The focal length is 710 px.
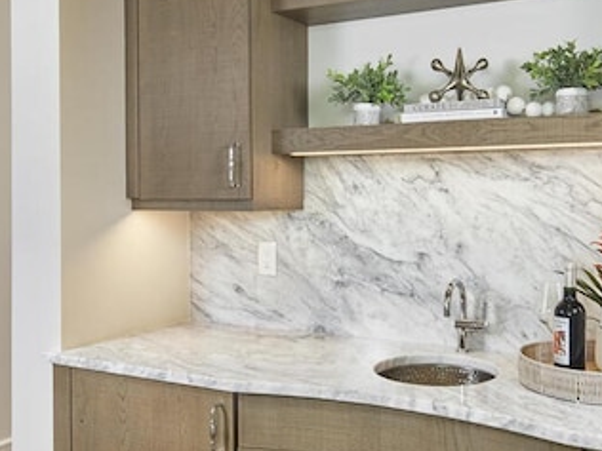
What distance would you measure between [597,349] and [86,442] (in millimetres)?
1503

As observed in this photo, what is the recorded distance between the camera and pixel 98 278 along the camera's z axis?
7.79 ft

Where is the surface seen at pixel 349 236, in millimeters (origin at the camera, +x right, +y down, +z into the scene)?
(170, 41, 2430)

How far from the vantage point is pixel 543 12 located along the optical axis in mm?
2090

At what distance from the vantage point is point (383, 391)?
1.68m

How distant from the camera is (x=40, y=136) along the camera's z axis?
2305mm

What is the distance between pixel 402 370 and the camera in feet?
6.87

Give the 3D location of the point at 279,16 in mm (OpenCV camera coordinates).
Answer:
(-64, -672, 2367)

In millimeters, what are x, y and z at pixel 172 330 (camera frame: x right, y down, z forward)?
(-458, 382, 2597)

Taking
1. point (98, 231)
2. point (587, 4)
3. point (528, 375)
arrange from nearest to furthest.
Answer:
point (528, 375) < point (587, 4) < point (98, 231)

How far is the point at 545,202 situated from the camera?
2060 mm

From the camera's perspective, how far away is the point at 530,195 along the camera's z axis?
2.09 metres

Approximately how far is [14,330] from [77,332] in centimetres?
23

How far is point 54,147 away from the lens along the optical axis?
2270 mm

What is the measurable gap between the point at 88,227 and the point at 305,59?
3.02ft

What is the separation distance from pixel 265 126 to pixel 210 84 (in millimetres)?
215

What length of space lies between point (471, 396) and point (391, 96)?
0.99m

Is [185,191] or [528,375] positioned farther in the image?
[185,191]

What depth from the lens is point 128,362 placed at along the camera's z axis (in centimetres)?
207

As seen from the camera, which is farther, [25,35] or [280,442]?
[25,35]

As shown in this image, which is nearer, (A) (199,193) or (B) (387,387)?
(B) (387,387)

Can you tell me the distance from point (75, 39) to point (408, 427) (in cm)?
156

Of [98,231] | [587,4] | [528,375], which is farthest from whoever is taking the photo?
[98,231]
